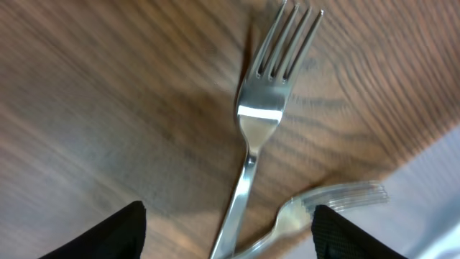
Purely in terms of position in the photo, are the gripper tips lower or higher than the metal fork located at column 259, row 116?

Lower

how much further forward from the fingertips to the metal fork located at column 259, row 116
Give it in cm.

4.7 cm

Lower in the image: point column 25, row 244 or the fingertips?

Point column 25, row 244

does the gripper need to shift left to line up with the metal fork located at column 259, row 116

No

